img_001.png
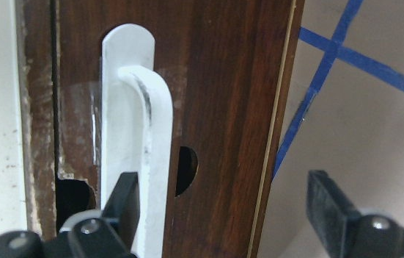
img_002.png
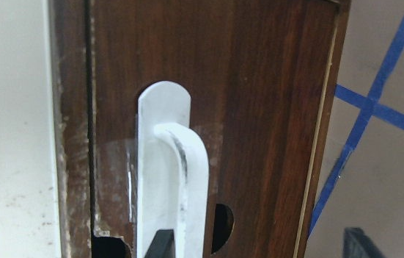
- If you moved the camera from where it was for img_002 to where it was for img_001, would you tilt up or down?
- Down
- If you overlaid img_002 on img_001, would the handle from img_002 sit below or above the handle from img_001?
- Below
